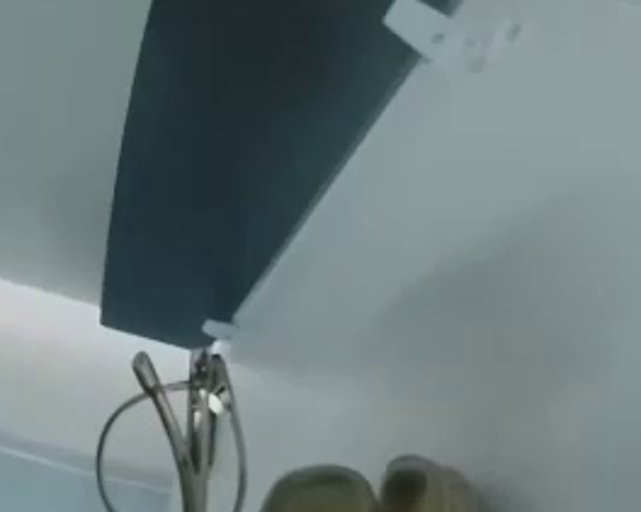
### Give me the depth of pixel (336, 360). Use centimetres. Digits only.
33.3

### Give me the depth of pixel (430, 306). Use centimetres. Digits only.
26.0

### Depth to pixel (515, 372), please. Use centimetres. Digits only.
18.6

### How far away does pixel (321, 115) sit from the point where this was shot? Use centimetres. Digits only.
41.0

